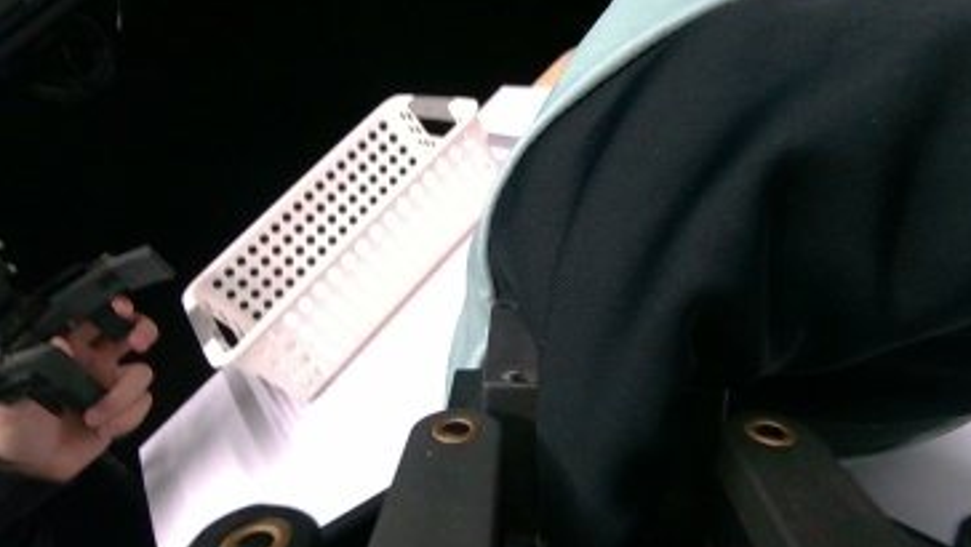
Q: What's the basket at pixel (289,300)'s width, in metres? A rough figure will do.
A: It measures about 0.24 m.
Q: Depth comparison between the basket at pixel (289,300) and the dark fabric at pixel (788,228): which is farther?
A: The basket, by depth.
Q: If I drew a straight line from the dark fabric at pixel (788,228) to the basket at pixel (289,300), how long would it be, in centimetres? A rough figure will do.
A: Roughly 37 cm in a straight line.
